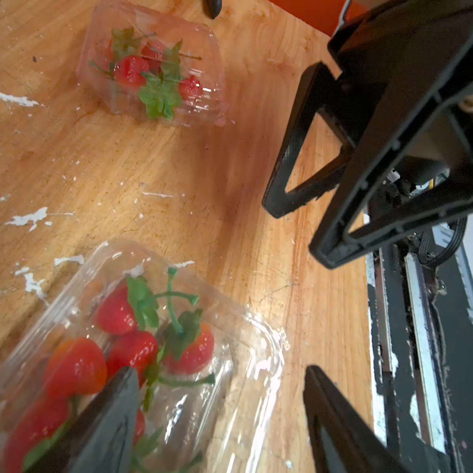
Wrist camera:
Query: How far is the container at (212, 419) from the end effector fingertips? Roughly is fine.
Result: 6 centimetres.
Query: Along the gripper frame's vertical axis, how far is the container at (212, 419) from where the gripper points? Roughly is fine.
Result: Down 5 centimetres.
